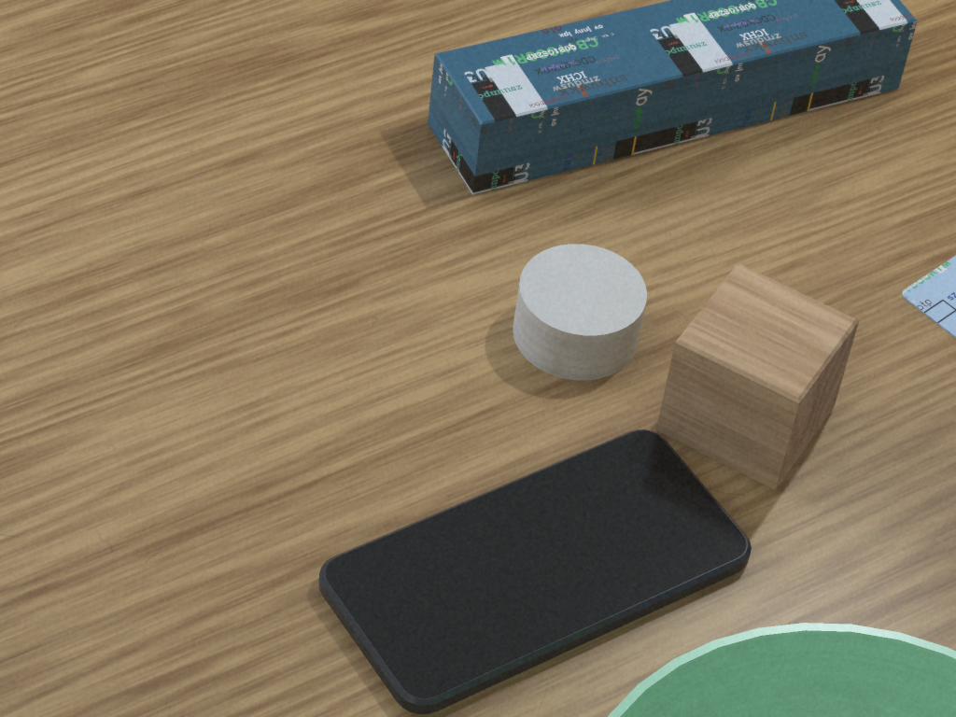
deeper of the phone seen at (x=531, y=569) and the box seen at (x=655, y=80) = the box
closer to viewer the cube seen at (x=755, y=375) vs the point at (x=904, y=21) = the cube seen at (x=755, y=375)
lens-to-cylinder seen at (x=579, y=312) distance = 95cm
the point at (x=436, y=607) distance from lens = 87cm
